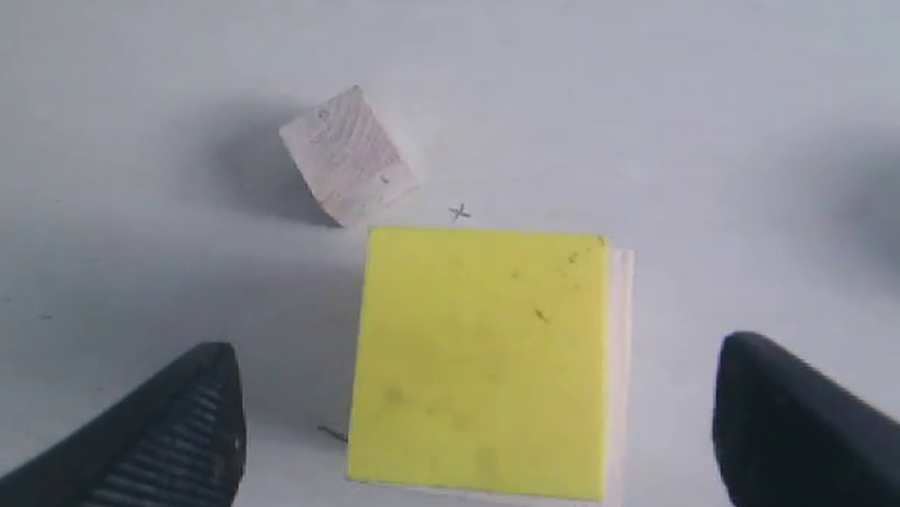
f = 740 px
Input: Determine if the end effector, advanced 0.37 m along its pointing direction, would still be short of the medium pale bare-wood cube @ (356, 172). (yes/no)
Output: no
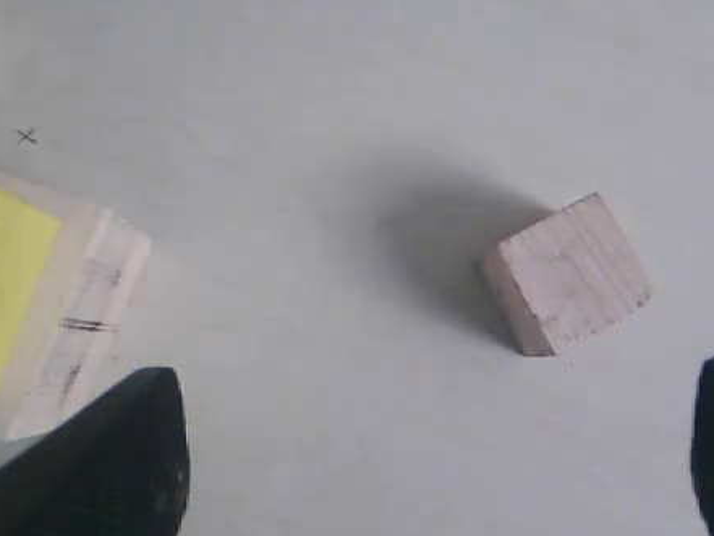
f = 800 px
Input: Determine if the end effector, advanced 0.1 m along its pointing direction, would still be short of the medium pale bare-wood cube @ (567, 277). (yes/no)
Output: yes
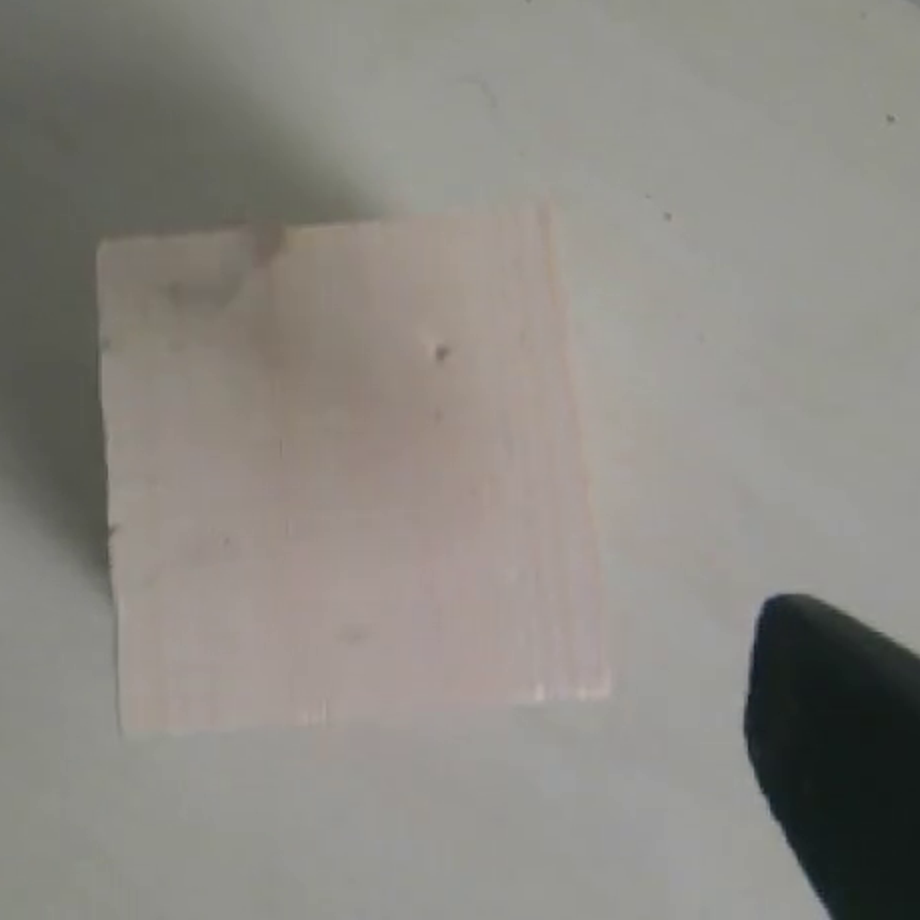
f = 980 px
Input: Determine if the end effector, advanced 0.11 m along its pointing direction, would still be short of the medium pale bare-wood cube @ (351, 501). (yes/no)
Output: no
